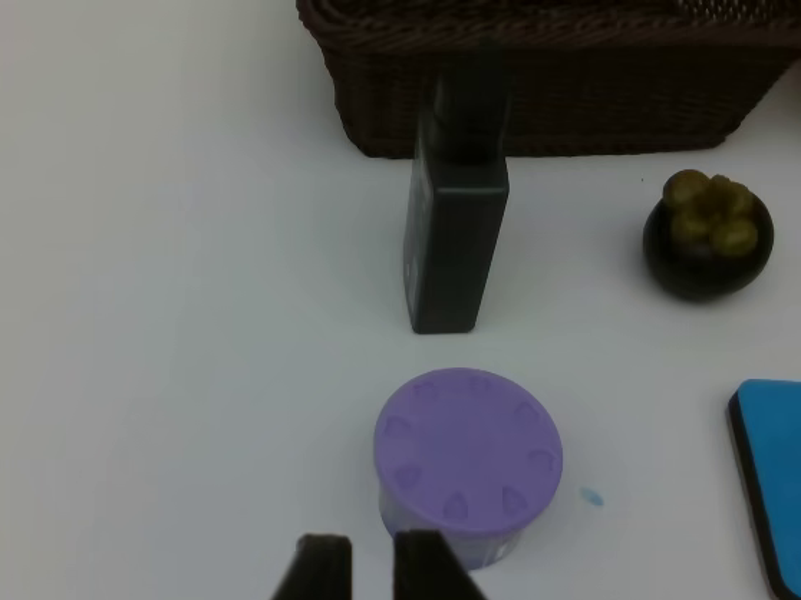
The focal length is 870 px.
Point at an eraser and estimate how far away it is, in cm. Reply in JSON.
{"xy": [770, 475], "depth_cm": 39.2}
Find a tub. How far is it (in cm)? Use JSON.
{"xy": [468, 460], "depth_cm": 34.7}
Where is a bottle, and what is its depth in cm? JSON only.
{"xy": [460, 228], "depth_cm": 38.3}
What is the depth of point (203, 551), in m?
0.377
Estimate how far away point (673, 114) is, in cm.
49.7
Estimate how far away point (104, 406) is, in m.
0.418
